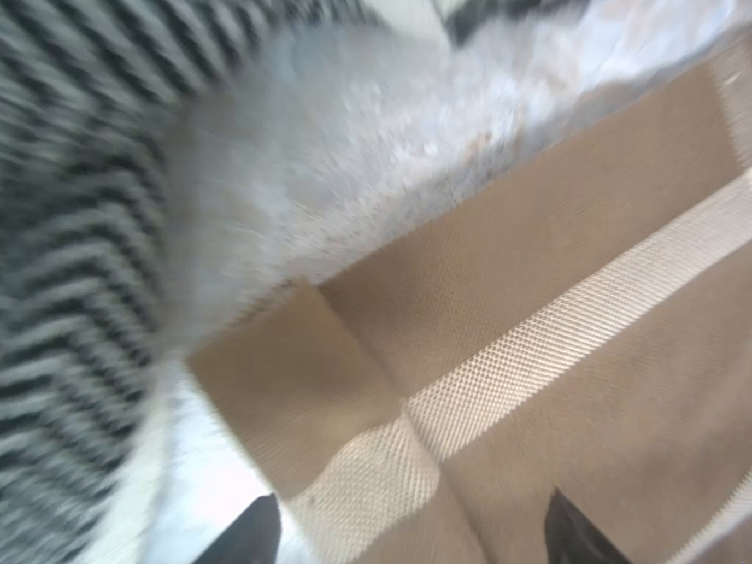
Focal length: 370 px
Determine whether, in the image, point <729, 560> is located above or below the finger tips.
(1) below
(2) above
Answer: 1
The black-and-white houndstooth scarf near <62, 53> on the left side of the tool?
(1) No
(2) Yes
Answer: 2
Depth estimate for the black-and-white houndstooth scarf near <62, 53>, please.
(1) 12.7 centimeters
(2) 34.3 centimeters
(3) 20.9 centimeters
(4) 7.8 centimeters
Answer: 4
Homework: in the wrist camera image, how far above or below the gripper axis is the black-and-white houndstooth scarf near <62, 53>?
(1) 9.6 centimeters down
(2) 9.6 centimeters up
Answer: 2
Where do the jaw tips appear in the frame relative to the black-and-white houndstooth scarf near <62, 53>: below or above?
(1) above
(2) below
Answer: 2
